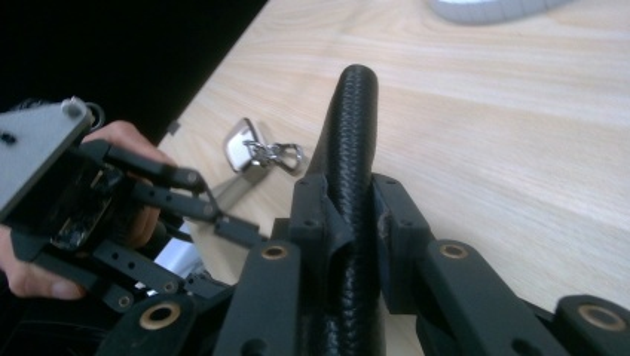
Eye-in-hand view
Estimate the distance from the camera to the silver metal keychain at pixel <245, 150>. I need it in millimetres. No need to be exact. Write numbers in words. two hundred eighty-five millimetres
